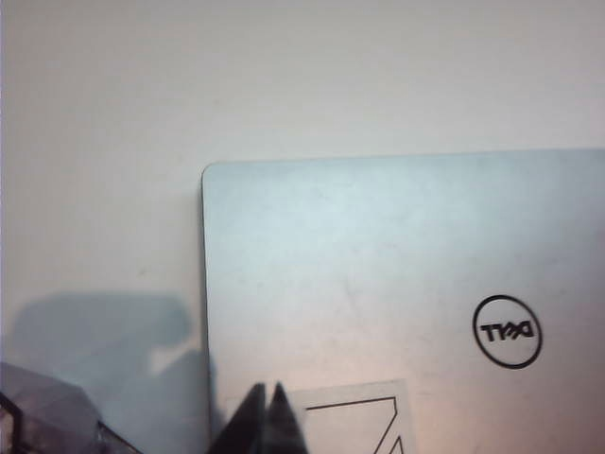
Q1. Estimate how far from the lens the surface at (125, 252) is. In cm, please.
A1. 24.4 centimetres

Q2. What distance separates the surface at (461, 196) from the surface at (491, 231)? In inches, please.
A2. 1.1 inches

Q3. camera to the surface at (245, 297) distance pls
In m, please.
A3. 0.223 metres

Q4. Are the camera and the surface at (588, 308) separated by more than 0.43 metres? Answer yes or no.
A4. no

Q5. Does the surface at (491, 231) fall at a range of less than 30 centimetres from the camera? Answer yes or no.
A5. yes

